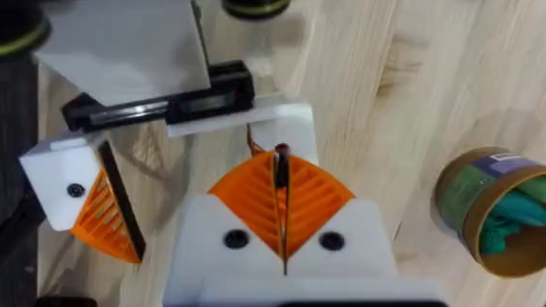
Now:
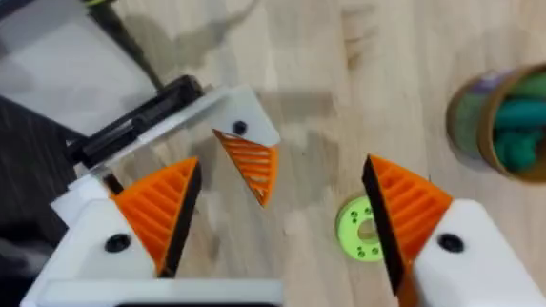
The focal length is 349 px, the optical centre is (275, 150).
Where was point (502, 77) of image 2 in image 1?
[514, 166]
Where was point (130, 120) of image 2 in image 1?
[157, 104]
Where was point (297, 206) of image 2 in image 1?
hidden
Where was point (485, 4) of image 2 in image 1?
[522, 84]
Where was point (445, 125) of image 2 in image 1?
[436, 182]
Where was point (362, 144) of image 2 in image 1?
[357, 172]
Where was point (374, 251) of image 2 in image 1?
hidden
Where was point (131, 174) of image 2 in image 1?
hidden
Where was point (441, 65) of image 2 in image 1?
[459, 125]
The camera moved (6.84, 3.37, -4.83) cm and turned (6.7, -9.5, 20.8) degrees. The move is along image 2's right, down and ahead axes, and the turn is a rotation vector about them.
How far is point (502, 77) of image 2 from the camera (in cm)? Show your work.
Same point in image 1: (514, 166)
Lens distortion: small
Corrected for the turn = (514, 166) rotated by (-6.7, 9.5, -20.8) degrees = (605, 102)
Shift in x = 605 - 502 = 103 px
Pixels from centre = 605 - 275 = 330 px
Depth = (focal length * move right - pixels from centre * move ahead) / shift = (349 * 6.84 - 330 * (-4.83)) / 103 = (2387.16 - (-1593.9)) / 103 = 3981.06 / 103 = 38.7 cm
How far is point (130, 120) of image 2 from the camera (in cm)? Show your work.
Same point in image 1: (157, 104)
Lens distortion: small
Corrected for the turn = (157, 104) rotated by (-6.7, 9.5, -20.8) degrees = (217, 178)
Shift in x = 217 - 130 = 87 px
Pixels from centre = 217 - 275 = -58 px
Depth = (focal length * move right - pixels from centre * move ahead) / shift = (349 * 6.84 - (-58) * (-4.83)) / 87 = (2387.16 - 280.14) / 87 = 2107.02 / 87 = 24.2 cm
